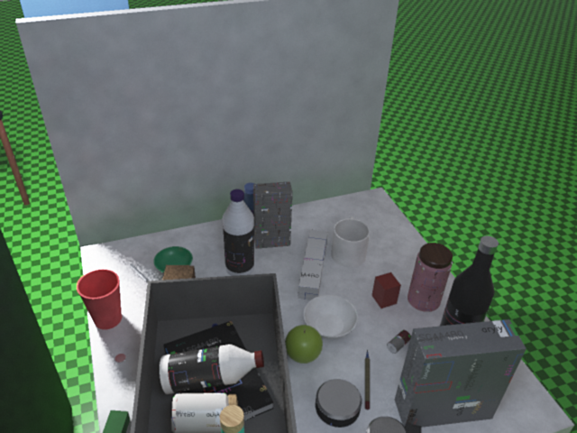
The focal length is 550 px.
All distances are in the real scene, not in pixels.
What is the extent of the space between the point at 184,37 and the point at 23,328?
0.77 meters

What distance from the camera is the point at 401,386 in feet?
3.30

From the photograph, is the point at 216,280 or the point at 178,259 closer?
the point at 216,280

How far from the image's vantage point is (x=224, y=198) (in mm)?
1524

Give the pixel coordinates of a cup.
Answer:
(104,306)

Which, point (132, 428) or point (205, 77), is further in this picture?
point (205, 77)

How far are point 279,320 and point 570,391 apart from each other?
1294 mm

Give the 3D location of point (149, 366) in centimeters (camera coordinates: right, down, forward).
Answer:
(-26.2, 28.3, 104.0)

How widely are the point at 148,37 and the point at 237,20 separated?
7.85 inches

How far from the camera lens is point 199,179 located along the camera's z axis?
1.46 meters

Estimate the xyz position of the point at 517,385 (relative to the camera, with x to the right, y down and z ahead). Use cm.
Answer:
(45.2, 33.3, 108.9)

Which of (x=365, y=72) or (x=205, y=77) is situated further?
(x=365, y=72)

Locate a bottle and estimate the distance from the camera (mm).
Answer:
(472, 288), 1002 mm

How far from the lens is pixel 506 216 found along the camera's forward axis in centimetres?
254.1

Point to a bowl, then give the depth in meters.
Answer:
(172, 257), 1.335 meters

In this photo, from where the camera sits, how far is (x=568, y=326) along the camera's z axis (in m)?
2.05

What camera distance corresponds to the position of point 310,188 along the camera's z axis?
5.272 feet

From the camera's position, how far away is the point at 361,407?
1.01 m

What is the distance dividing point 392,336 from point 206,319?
39.9 centimetres

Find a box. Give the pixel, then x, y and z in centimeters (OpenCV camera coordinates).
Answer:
(272, 214), at (-3.7, -0.5, 131.1)

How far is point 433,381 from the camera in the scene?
920mm
